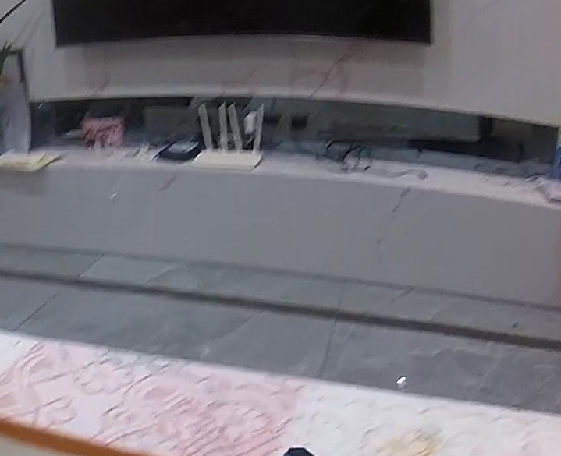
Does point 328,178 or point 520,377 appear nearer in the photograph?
point 520,377

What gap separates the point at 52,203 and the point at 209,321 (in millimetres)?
722

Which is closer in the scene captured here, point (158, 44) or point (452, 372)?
point (452, 372)

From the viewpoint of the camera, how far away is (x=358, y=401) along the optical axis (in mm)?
500

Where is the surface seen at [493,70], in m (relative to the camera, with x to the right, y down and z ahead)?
(0.652, -0.478, 1.631)

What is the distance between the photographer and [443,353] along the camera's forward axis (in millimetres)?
1320

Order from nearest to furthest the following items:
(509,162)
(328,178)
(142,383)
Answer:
1. (142,383)
2. (328,178)
3. (509,162)

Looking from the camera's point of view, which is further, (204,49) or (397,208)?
(204,49)

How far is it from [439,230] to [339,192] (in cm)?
29.2

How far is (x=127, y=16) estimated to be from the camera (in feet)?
5.499

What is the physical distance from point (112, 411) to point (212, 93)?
1.477 meters

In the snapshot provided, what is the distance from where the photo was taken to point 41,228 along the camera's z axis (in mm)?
1805

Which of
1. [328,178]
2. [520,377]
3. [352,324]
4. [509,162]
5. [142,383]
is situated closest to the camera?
[142,383]

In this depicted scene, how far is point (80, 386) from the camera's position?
19.50 inches

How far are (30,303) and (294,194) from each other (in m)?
0.783

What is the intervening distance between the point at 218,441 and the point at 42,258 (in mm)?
1500

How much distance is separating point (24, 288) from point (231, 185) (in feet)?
2.175

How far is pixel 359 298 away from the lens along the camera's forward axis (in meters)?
1.563

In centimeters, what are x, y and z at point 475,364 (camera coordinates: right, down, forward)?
(46.4, 29.4, 128.4)

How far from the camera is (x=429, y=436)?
458 mm

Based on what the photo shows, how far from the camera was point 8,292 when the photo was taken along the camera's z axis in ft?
5.003

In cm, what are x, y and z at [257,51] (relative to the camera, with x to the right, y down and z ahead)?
(-5.0, -54.1, 174.7)

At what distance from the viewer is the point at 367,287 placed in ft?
5.351
